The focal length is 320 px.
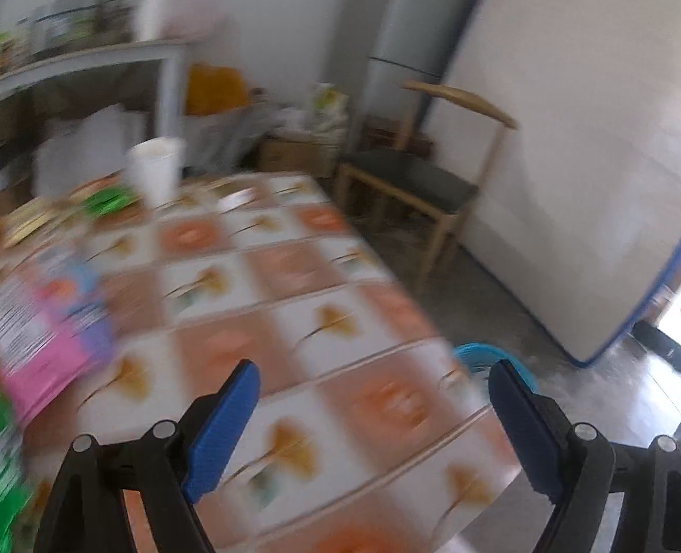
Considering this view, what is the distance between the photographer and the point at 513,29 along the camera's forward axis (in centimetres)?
102.2

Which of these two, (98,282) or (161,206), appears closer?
(98,282)

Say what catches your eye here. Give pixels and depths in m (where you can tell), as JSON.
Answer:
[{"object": "pink wrapper", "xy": [40, 338]}, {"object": "white foam cup", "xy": [154, 172], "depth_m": 0.378}, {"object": "table", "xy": [317, 338], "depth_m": 0.295}]

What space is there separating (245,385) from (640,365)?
6.250 feet

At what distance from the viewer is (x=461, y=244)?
4.962ft

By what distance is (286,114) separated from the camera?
1.349m

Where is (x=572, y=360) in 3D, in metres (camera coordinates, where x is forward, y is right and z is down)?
(1.027, 0.932, 0.341)

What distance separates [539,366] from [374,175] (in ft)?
2.931

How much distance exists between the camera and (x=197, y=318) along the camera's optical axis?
0.926 ft

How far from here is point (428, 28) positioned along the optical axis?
52.25 inches

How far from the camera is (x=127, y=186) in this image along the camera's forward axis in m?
0.410

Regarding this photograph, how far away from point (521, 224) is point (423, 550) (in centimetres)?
133.4

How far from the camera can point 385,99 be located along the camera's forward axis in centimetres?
157.4

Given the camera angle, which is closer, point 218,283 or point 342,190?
point 218,283

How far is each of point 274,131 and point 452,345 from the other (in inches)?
46.00

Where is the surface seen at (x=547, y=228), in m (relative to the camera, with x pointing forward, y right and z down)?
(1.094, 0.826, -0.198)

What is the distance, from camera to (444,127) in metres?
1.510

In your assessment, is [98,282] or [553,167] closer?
[98,282]
